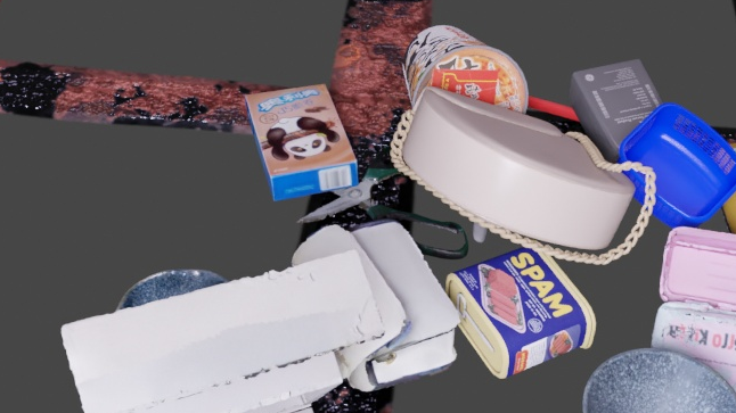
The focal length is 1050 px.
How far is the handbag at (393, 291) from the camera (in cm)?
91.2
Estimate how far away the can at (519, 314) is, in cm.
94.8
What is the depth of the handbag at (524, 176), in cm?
98.8
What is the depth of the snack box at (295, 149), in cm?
107.6
